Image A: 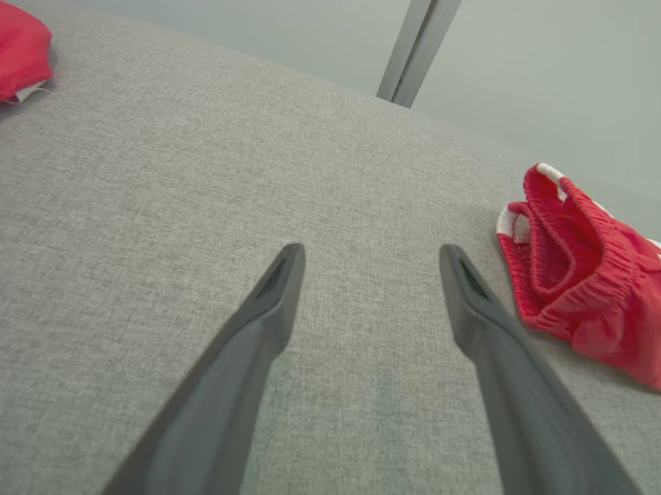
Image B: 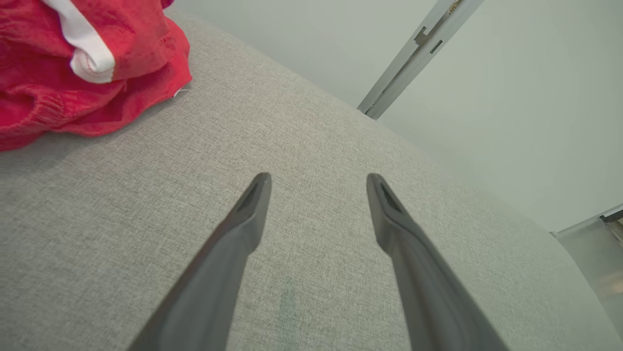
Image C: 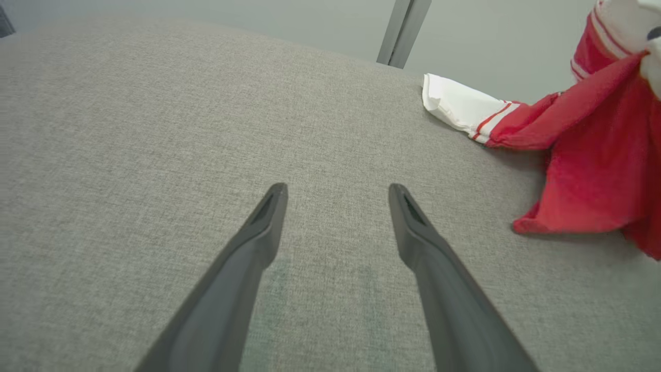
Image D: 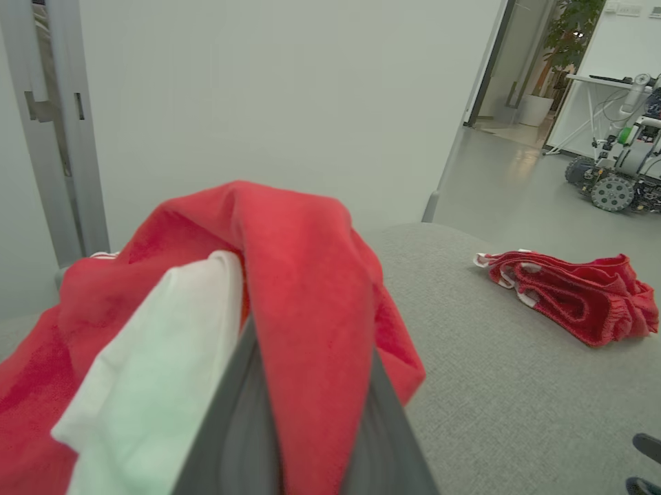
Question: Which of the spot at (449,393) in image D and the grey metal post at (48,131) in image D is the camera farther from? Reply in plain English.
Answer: The grey metal post at (48,131) in image D, it's more distant.

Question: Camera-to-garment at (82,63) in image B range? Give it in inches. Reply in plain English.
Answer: That's 5.0 inches.

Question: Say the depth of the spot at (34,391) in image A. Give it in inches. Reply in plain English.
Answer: It's 4.6 inches away.

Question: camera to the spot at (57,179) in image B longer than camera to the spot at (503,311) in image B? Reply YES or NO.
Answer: NO

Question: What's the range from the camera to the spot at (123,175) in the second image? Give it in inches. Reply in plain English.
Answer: The camera is 6.2 inches from the spot at (123,175) in the second image.

